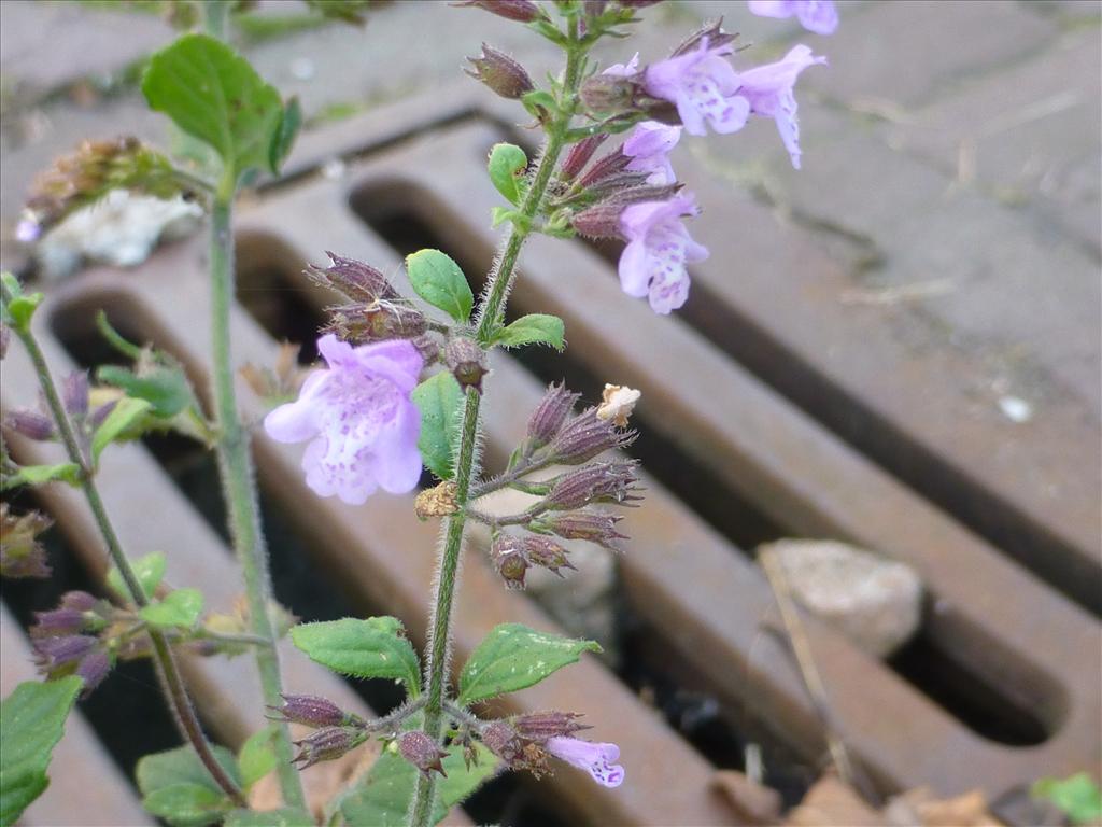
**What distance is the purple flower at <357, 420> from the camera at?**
Estimated at 199 millimetres.

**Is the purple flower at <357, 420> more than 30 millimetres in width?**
No.

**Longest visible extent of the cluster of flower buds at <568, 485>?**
Around 26 millimetres, longest side.

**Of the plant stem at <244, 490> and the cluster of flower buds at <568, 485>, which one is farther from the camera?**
Looks like the plant stem.

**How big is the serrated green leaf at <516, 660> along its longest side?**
Around 16 millimetres, longest side.

